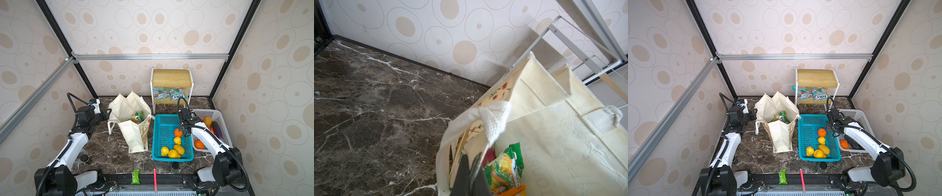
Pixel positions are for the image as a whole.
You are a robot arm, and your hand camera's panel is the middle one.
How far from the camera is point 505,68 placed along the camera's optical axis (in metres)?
0.565

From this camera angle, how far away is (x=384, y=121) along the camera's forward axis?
0.914ft

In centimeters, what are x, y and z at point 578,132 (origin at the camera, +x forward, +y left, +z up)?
(19.2, -19.1, -5.6)

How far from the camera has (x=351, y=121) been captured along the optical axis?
24.7cm

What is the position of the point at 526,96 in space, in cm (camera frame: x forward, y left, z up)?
(15.2, -7.9, 0.3)

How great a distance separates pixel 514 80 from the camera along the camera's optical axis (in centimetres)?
12.2

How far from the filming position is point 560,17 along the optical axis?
32.4cm

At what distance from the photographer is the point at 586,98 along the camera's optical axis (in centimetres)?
17.3

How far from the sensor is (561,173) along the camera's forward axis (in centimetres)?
22.3

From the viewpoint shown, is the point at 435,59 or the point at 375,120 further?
the point at 435,59

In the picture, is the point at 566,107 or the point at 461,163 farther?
the point at 566,107

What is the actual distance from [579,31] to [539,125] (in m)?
0.480

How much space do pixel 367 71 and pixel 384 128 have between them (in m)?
0.176

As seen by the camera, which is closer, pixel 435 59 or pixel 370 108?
pixel 370 108

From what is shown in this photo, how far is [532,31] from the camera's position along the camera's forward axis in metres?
0.430

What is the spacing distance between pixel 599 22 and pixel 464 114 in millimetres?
605

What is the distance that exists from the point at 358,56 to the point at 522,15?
0.548 metres
